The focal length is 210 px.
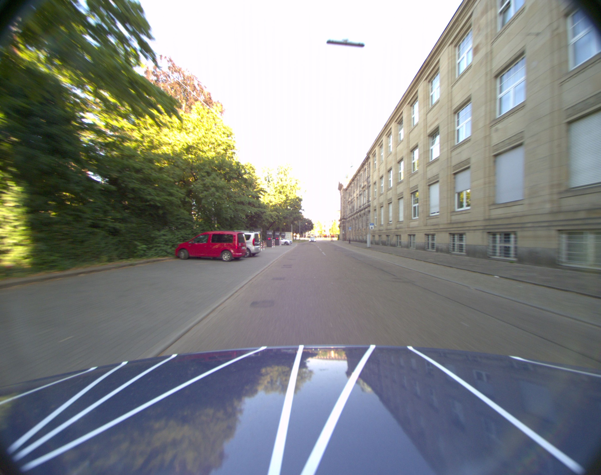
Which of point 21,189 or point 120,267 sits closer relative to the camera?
point 21,189

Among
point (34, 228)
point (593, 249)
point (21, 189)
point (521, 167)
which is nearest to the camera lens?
point (21, 189)

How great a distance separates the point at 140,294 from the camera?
588 cm

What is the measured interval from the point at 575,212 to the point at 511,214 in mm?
2609

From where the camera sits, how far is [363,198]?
4199cm

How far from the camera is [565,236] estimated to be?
8164 millimetres

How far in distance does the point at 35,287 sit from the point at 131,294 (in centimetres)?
308

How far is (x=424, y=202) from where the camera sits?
60.4 ft

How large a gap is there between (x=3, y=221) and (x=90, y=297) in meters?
3.93

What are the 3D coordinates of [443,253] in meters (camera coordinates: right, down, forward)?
(10.45, 1.02, 15.51)

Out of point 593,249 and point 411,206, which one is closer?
point 593,249

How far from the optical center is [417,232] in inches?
766

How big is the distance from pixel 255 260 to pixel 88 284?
8.41 meters

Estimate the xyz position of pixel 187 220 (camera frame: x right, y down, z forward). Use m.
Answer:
(-8.28, -1.43, 15.35)

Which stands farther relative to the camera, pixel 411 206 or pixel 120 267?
pixel 411 206

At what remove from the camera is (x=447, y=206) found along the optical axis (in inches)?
598

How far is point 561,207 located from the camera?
830 cm

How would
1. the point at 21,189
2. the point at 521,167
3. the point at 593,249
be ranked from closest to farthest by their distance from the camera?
the point at 21,189, the point at 593,249, the point at 521,167

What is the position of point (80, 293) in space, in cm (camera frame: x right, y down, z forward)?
(-614, 147, 585)

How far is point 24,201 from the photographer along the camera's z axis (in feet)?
21.4

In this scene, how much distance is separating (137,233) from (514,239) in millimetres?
19100

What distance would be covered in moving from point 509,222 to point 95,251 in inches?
752

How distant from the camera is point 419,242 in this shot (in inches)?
749
